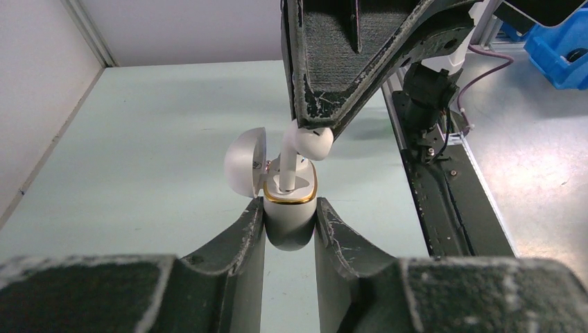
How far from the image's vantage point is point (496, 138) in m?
0.586

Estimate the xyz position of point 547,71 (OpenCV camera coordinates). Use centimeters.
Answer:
(56.7, -21.6, 66.7)

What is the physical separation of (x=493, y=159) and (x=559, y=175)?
0.109 metres

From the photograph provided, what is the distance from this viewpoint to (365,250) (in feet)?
0.266

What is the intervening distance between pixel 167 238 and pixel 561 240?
621 mm

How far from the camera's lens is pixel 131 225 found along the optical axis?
49.8 centimetres

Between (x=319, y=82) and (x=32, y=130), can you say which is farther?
(x=32, y=130)

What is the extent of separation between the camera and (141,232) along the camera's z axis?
0.490 m

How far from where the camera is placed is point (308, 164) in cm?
12.9

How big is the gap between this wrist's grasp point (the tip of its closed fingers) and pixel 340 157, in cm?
43.4

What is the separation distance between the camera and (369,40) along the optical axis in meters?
0.107

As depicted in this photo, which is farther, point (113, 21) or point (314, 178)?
point (113, 21)

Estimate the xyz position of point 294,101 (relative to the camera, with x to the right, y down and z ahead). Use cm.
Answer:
(-0.1, -2.3, 10.6)

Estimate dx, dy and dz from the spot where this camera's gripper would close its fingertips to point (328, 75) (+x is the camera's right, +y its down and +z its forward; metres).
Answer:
(0.013, -0.051, -0.046)

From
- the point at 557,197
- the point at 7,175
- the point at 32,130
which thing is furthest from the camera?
the point at 32,130

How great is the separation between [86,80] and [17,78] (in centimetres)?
18.7

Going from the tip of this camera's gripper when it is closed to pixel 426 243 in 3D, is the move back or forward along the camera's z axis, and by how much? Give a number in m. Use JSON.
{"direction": "forward", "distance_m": 0.314}

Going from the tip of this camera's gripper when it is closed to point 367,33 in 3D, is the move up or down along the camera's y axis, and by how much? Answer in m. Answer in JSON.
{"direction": "up", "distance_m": 0.067}

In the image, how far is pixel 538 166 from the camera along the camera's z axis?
54.2 centimetres

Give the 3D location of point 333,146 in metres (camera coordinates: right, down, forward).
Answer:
(0.073, -0.039, 0.589)

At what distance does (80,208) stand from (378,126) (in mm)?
581

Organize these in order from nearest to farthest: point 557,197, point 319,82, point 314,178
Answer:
point 319,82, point 314,178, point 557,197

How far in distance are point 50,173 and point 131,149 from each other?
0.507ft

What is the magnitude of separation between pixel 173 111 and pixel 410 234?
553 millimetres

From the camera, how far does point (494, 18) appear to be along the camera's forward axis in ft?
2.419

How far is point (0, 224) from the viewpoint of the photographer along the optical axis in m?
0.515

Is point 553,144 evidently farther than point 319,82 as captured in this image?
Yes
